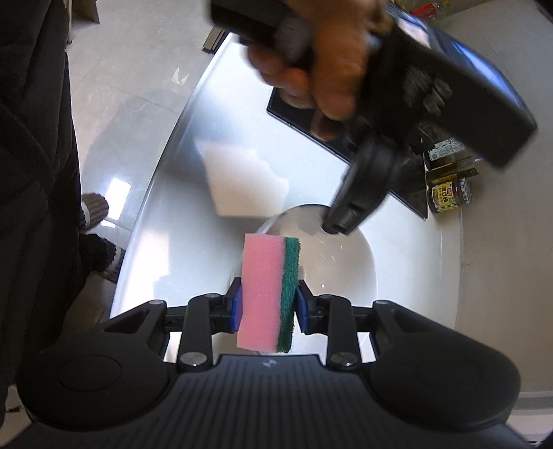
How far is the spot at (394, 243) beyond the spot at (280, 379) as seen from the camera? It's 287 mm deeper.
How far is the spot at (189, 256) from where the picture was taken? About 208 mm.
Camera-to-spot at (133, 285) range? Close to 183 mm.
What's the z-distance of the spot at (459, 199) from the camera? About 403 mm from the camera.
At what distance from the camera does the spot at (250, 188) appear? I'd estimate 244 mm.
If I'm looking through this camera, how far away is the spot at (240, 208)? Around 236 mm.
